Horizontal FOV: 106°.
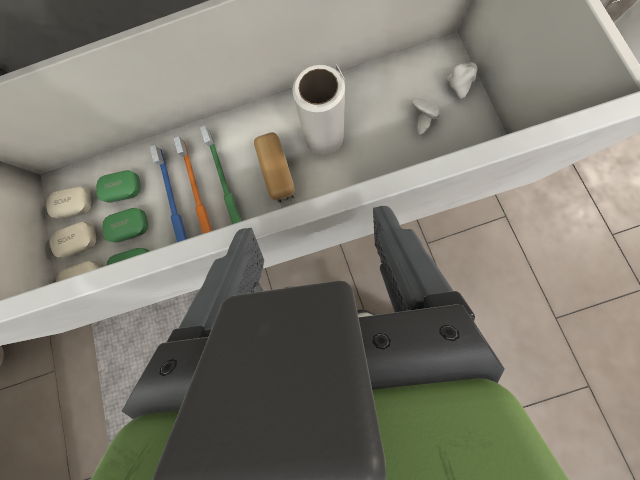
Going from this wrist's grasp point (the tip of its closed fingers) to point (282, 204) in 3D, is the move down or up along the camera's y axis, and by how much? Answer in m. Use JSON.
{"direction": "up", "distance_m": 0.047}

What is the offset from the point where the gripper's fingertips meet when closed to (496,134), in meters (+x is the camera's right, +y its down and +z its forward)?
(0.244, -0.141, 0.172)

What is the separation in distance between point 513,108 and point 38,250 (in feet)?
2.220

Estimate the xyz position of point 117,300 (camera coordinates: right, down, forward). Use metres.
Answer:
(-0.207, 0.062, 0.247)

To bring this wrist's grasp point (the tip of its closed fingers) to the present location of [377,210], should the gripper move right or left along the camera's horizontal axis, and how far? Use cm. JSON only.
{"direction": "right", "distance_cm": 3.7}

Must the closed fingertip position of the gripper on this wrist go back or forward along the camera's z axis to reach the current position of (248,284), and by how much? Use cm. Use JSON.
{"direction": "back", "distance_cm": 2.5}

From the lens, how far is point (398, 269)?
0.331ft

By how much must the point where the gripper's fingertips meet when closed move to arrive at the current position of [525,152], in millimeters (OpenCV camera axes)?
(151, -60, 16)

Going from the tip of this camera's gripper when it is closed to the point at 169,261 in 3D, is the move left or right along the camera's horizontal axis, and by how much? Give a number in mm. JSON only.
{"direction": "left", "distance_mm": 111}

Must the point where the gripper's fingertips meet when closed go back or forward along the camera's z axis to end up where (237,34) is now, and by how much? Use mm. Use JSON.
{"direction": "forward", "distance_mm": 113}

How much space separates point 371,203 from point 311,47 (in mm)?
264

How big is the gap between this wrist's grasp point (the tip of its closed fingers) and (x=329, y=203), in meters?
0.034

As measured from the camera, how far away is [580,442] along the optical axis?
0.762m

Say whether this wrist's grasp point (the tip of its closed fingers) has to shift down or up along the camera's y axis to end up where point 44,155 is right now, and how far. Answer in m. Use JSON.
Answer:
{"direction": "up", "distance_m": 0.119}

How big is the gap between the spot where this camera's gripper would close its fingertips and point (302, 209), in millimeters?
31

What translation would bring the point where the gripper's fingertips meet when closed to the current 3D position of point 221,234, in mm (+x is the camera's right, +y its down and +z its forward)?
(-71, -1, 25)

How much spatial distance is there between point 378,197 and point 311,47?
0.860ft

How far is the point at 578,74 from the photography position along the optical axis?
0.231 metres

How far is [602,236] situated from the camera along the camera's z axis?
0.844 meters

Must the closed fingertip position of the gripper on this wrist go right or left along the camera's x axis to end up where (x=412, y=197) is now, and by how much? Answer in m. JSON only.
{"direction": "right", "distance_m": 0.080}
